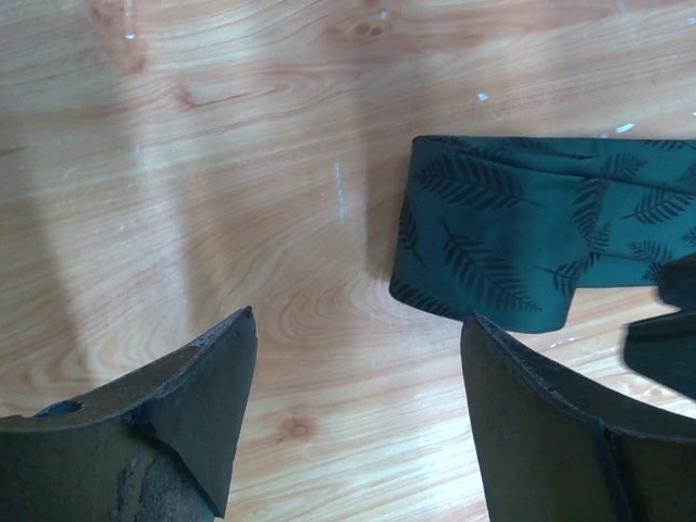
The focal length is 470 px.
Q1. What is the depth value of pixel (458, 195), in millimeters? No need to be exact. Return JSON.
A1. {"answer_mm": 155}

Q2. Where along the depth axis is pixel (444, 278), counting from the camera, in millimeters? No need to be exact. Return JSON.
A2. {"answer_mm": 164}

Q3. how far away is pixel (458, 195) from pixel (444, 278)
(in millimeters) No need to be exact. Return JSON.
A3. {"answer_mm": 29}

